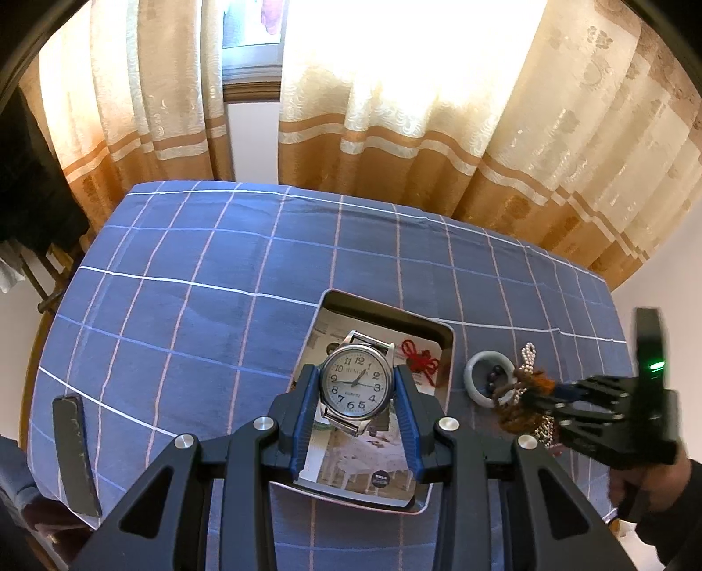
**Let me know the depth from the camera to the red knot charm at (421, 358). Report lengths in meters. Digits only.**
0.296

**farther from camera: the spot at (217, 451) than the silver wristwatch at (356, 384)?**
No.

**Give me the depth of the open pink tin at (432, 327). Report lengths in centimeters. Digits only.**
29.0

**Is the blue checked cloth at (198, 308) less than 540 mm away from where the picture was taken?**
Yes.

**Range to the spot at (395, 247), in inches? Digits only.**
15.1

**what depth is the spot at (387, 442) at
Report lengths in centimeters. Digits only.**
25.1

